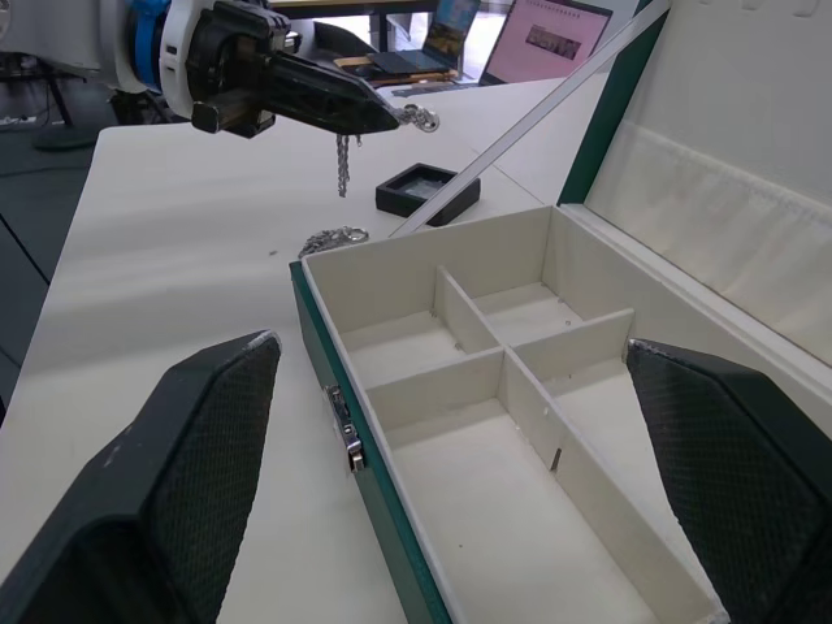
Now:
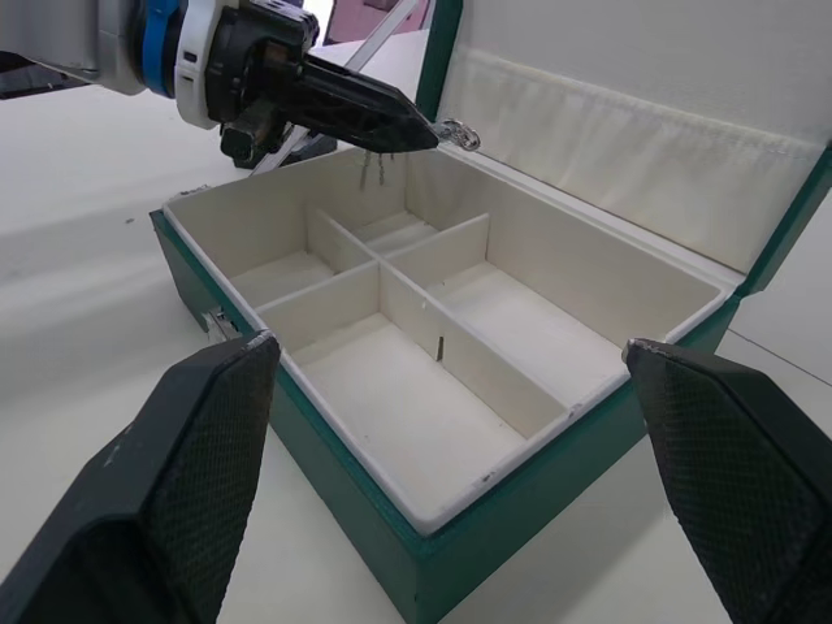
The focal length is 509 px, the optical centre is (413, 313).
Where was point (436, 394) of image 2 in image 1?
[542, 512]
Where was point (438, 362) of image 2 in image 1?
[552, 472]
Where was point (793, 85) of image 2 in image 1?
out of view
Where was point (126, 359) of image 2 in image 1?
hidden
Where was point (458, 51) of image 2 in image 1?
[624, 126]
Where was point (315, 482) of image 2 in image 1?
[397, 590]
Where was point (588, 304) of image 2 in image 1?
hidden
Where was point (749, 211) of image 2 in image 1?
out of view
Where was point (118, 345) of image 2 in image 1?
hidden
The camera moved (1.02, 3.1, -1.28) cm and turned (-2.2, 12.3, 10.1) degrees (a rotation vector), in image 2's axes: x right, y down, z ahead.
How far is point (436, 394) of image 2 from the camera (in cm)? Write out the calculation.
Match in image 1: (542, 512)
Lens distortion: small
Corrected for the turn = (542, 512) rotated by (2.2, -12.3, -10.1) degrees = (459, 468)
Shift in y = 468 − 394 = 74 px
Pixels from centre = 468 − 313 = 155 px
Depth = (focal length × move down − pixels from centre × move ahead) ÷ shift = (509 × 3.1 − 155 × (-1.28)) ÷ 74 = (1577.9 − (-198.4)) ÷ 74 = 1776.3 ÷ 74 = 24.0 cm
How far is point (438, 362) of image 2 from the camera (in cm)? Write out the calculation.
Match in image 1: (552, 472)
Lens distortion: small
Corrected for the turn = (552, 472) rotated by (2.2, -12.3, -10.1) degrees = (462, 429)
Shift in y = 429 − 362 = 67 px
Pixels from centre = 429 − 313 = 116 px
Depth = (focal length × move down − pixels from centre × move ahead) ÷ shift = (509 × 3.1 − 116 × (-1.28)) ÷ 67 = (1577.9 − (-148.48)) ÷ 67 = 1726.38 ÷ 67 = 25.8 cm
